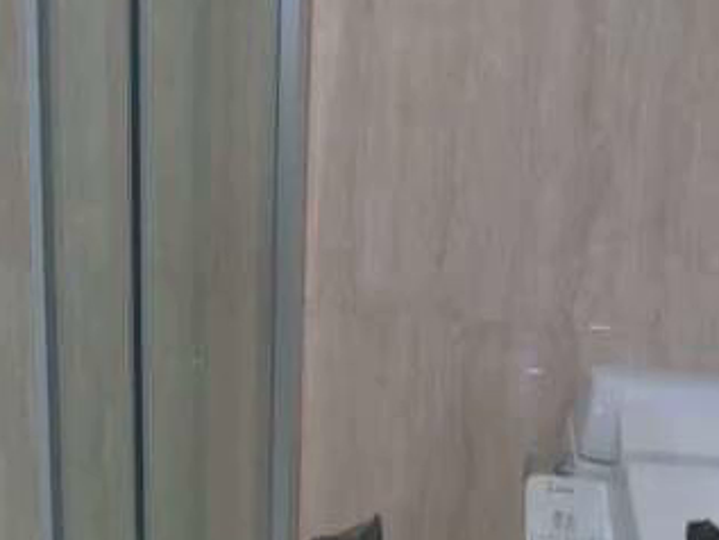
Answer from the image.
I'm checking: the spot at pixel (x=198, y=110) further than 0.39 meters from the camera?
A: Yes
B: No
A
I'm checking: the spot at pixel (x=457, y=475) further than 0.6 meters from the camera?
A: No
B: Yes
B
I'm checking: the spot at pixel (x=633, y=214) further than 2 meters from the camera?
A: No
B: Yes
A
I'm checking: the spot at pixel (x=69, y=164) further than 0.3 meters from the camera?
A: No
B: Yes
B
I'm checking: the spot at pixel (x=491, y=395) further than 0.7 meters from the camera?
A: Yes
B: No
A
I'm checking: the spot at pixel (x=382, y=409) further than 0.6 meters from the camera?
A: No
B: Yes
B
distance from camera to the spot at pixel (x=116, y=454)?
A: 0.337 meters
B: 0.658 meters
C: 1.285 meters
B
